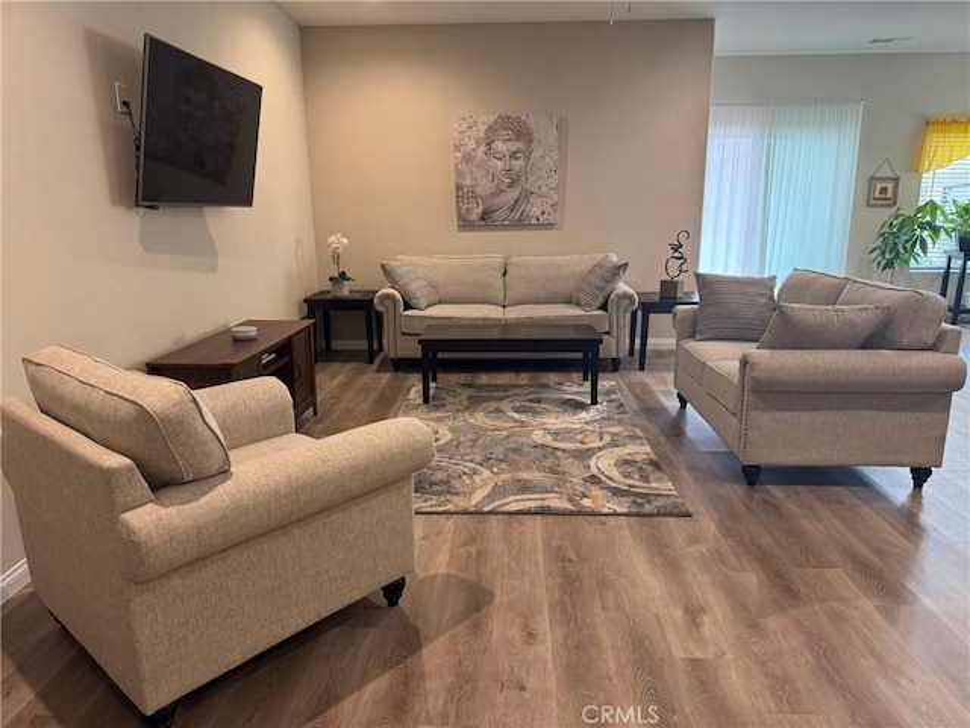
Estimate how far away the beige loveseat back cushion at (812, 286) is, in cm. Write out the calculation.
Opposite edges: (781, 285), (844, 289)
Actual size ≈ 35.4 cm
Apparent size = sqrt((844 - 781)^2 + (289 - 285)^2) = 63 px
Focal length ≈ 650 px
Depth = focal length * actual size / apparent size = 650 * 35.4 / 63 = 365.2 cm
